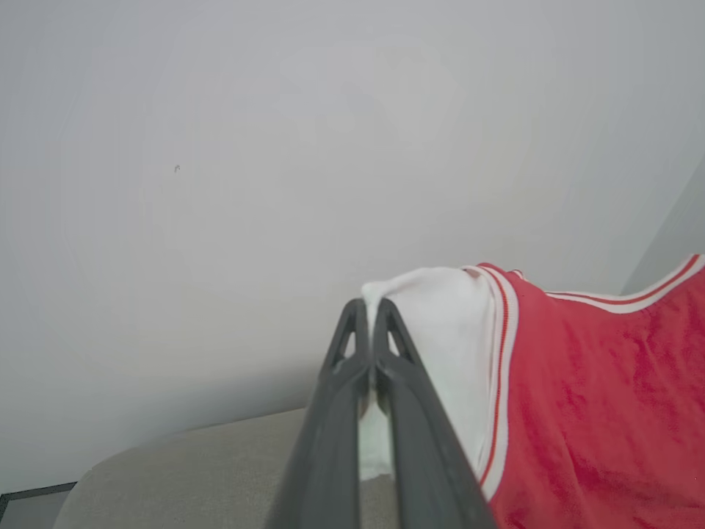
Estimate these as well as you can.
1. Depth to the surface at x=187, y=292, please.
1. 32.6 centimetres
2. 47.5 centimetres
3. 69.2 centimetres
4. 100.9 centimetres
2. 47.5 centimetres
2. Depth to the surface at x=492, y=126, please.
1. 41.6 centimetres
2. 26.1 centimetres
1. 41.6 centimetres
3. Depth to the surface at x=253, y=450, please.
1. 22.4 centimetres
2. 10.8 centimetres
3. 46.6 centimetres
3. 46.6 centimetres
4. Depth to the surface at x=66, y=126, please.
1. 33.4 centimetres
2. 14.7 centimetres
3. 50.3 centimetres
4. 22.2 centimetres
1. 33.4 centimetres
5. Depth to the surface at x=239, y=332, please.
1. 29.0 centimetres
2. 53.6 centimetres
2. 53.6 centimetres
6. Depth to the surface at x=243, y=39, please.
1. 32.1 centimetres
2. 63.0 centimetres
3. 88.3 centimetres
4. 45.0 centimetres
1. 32.1 centimetres
